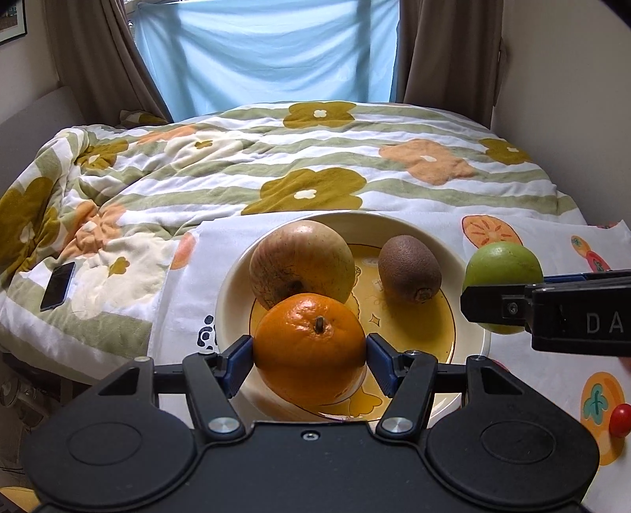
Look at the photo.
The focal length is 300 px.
* **farther of the surface at (173, 369) and the surface at (146, 265):** The surface at (146, 265)
* **farther of the surface at (326, 138) and the surface at (418, 104):** The surface at (418, 104)
* **farther of the surface at (474, 335) and the surface at (211, 36):** The surface at (211, 36)
* **sensor-to-surface at (255, 278) distance:** 0.190 m
* **the surface at (211, 36) / the surface at (146, 265) distance:** 1.236 m
